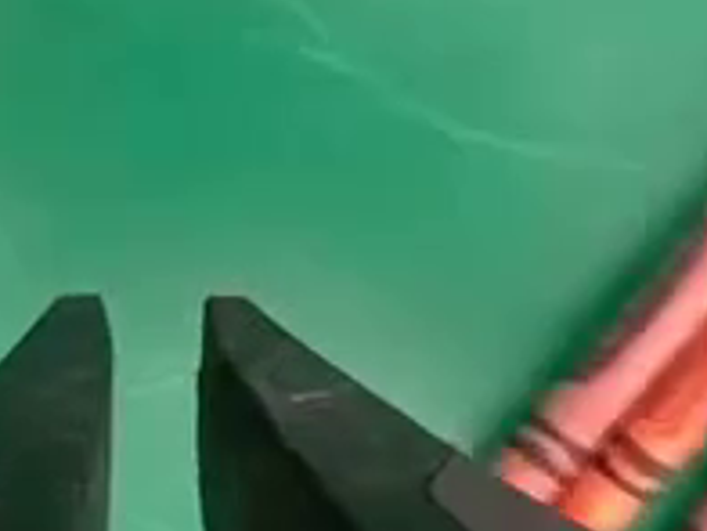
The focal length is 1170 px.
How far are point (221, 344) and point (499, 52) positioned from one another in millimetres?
82

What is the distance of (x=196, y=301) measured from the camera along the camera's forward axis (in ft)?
0.543

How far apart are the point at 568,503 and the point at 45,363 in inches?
4.14

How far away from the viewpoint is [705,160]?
0.564 ft

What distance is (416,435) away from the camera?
3.26 inches

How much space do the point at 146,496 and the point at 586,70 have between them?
8.5 centimetres

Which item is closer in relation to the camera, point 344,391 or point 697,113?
point 344,391

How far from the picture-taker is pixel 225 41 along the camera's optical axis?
15.7cm

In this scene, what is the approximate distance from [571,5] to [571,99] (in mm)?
12

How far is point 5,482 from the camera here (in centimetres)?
6.8

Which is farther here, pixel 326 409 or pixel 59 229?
pixel 59 229

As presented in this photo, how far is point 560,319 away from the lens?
0.573 feet

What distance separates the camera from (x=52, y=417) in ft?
0.256

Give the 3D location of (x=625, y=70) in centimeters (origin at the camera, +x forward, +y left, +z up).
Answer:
(16.7, -3.5, 2.6)

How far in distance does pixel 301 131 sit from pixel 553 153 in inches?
1.33

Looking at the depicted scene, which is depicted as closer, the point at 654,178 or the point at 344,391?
the point at 344,391

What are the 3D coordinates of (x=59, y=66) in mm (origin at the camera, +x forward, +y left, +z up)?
(154, 39, 27)

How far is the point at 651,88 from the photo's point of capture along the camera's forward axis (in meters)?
0.168

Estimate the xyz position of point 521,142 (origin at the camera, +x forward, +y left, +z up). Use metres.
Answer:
(0.167, -0.021, 0.017)

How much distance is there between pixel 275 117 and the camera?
6.32 inches

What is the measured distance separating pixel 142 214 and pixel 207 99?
18 millimetres
